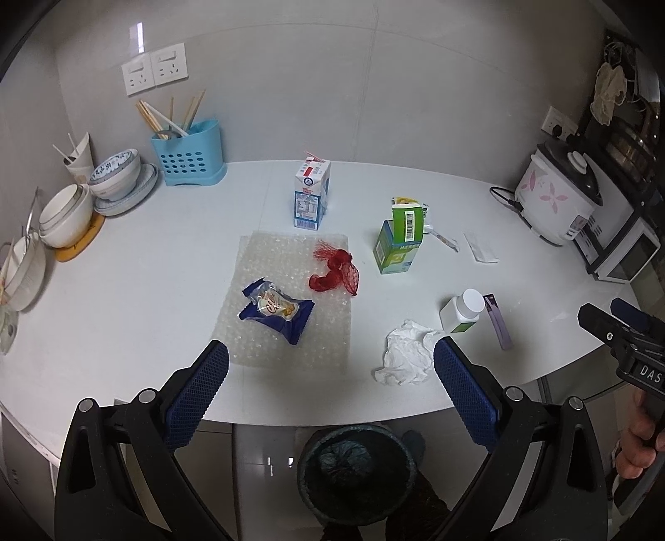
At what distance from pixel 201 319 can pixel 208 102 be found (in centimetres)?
44.3

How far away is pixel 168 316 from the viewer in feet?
1.027

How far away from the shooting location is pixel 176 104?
0.391 m

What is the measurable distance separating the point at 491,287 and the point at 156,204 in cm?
69.5

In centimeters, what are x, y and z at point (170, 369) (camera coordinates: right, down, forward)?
(-21.0, 12.6, 27.1)

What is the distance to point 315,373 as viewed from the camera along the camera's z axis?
0.293m

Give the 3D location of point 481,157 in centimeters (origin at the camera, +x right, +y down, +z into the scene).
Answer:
(40.2, -31.0, 54.6)

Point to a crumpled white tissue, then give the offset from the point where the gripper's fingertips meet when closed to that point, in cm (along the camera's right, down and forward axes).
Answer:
(405, 354), offset (9.5, 6.7, 16.9)

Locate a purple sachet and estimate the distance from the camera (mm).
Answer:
(498, 321), 352 mm

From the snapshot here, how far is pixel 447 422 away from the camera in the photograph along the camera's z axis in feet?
3.115

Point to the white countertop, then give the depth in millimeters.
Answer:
(125, 291), 325 millimeters

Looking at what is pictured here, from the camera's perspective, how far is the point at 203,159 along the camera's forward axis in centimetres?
44.2

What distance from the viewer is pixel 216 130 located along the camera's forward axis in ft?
1.393

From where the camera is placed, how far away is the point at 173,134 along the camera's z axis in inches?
14.82

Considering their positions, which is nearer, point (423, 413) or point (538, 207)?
point (423, 413)

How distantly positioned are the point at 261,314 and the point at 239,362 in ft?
0.231

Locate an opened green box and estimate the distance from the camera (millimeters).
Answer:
(399, 244), 332 millimeters

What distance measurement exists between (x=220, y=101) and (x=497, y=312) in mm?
671

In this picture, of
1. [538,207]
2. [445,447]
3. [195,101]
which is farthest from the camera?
[445,447]

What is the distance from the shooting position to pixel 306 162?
373 mm

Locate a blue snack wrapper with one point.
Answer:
[277,310]

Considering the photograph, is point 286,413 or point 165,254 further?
point 165,254

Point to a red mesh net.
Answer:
(336, 274)
